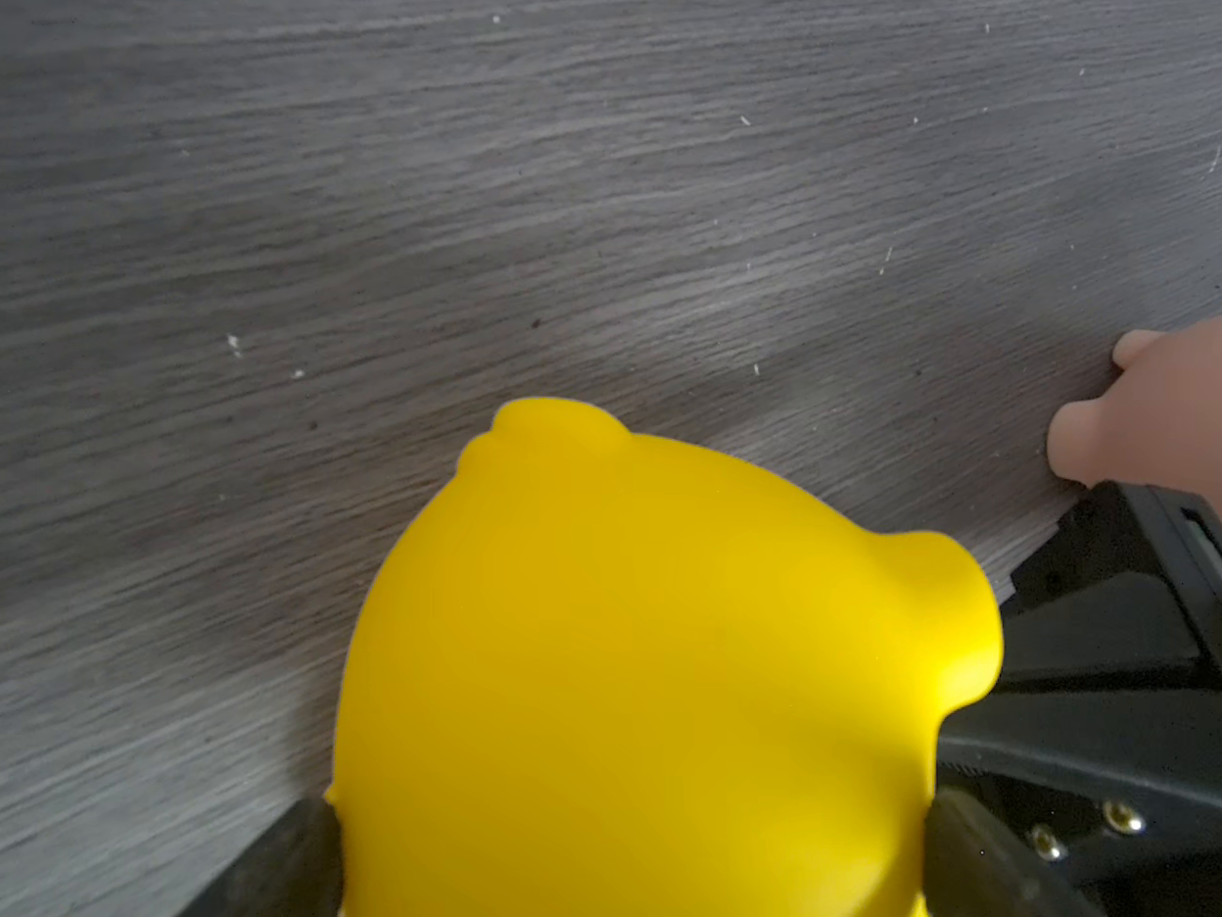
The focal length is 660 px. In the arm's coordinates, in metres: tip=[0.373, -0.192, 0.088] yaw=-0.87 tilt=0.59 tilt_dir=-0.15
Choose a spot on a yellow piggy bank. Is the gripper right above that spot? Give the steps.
Yellow piggy bank: pixel (656, 671)
Spot straight below the gripper: (619, 835)
Error right in the picture ~ 0.001 m
Error up in the picture ~ 0.026 m
Picture right, in the arm's axes = (cos(yaw), sin(yaw)) = (cos(-0.87), sin(-0.87)) = (0.645, -0.764)
Picture up, in the arm's axes = (-sin(yaw), cos(yaw)) = (0.764, 0.645)
Move = error right * picture right + error up * picture up = 0.001 * (0.645, -0.764) + 0.026 * (0.764, 0.645) = (0.021, 0.016) m
Goal = tip + move = (0.373, -0.192) + (0.021, 0.016) = (0.394, -0.176) m
Distance to move = sqrt(0.021**2 + 0.016**2) = 0.026 m
Lined up (within 0.02 m)? 0.026 >= 0.02, so no
